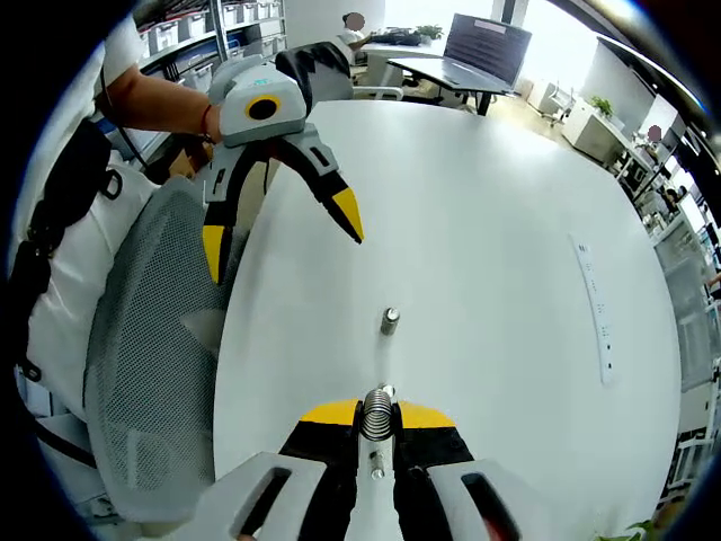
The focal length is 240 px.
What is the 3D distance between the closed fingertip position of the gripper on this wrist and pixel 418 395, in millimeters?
137

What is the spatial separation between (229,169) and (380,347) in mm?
237

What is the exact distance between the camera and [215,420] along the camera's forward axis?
216 millimetres

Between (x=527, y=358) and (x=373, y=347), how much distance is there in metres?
0.204

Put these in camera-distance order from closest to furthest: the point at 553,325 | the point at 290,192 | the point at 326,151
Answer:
the point at 326,151, the point at 553,325, the point at 290,192

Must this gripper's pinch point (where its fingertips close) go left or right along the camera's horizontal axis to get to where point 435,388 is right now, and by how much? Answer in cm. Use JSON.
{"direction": "right", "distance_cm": 6.7}

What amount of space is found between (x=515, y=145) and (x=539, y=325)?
1.604ft

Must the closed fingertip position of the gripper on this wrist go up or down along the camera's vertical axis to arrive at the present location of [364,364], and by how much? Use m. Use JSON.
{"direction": "down", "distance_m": 0.022}

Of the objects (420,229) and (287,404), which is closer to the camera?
(287,404)

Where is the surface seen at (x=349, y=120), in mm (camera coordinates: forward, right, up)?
(468, -51, 402)

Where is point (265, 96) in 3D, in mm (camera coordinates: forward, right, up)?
(125, -81, 146)

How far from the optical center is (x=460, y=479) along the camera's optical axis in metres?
0.046

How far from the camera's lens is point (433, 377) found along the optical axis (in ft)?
0.817

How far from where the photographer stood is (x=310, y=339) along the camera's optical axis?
264 mm

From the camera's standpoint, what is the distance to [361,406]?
102 mm

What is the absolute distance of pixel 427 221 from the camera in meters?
0.336

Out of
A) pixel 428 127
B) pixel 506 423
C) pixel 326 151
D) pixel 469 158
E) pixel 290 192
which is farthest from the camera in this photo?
pixel 428 127

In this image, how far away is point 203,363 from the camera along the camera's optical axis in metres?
0.255

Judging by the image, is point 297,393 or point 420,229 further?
point 420,229

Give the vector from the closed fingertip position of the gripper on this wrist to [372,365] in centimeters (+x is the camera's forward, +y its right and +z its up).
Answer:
(12.8, -0.3, -2.3)

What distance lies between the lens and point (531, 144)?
48.0 cm

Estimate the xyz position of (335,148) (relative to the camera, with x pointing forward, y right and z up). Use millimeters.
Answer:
(413, -71, 278)

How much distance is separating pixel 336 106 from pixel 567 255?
65.3 cm

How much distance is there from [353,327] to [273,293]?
11.1 cm

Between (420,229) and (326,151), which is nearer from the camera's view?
(326,151)

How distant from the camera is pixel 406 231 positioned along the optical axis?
32.7 cm

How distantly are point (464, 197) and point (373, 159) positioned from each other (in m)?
0.179
